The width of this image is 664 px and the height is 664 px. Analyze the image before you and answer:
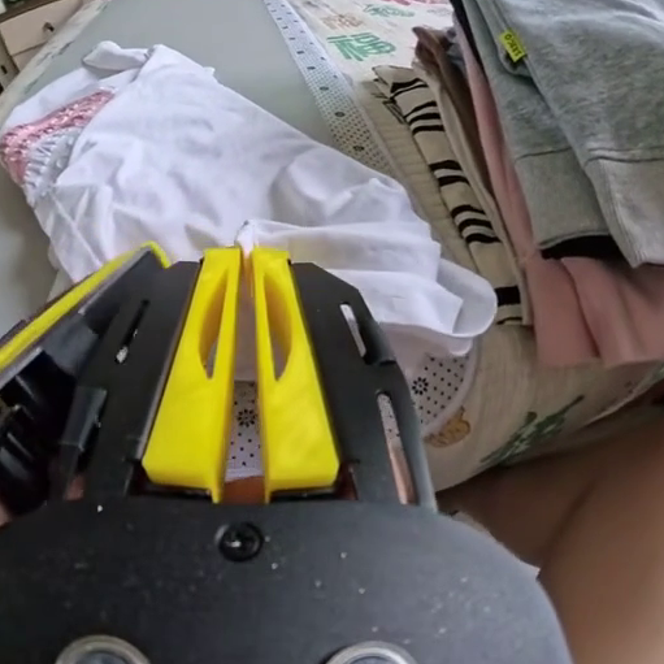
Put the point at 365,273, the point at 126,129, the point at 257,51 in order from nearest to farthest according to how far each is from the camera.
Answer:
the point at 365,273
the point at 126,129
the point at 257,51

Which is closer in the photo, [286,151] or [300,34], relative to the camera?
[286,151]

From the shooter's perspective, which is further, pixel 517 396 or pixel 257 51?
pixel 257 51

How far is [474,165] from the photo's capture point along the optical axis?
461mm

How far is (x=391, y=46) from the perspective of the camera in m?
0.67

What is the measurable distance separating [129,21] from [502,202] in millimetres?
1214

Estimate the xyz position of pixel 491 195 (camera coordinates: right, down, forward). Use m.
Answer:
(0.214, -0.164, 0.441)

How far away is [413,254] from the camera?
0.28 metres

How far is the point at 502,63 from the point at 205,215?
1.239 feet

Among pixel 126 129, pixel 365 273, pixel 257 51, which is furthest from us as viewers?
pixel 257 51

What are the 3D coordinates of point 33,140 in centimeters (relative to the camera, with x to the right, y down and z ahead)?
(-40.2, -25.2, 33.9)

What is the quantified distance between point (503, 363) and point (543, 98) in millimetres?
267

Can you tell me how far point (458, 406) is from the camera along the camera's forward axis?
1.174 feet

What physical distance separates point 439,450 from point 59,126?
2.111 feet

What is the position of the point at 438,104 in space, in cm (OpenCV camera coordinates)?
(18.3, -33.6, 49.5)

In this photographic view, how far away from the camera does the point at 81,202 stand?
0.961ft

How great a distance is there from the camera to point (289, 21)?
2.312 ft

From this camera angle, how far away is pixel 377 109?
0.53m

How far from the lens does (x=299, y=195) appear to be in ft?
1.16

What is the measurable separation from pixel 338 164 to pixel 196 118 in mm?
222

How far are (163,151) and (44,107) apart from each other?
1.094ft

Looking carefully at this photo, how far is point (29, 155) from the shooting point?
1.076 feet

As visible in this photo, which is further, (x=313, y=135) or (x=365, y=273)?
(x=313, y=135)
